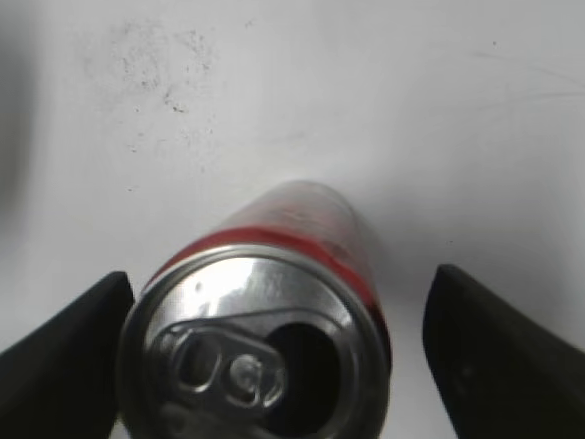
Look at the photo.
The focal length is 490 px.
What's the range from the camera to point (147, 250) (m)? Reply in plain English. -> Approximately 0.242 metres.
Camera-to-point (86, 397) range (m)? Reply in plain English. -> The depth is 0.093 metres.
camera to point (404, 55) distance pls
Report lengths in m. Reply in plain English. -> The depth is 0.220 metres.
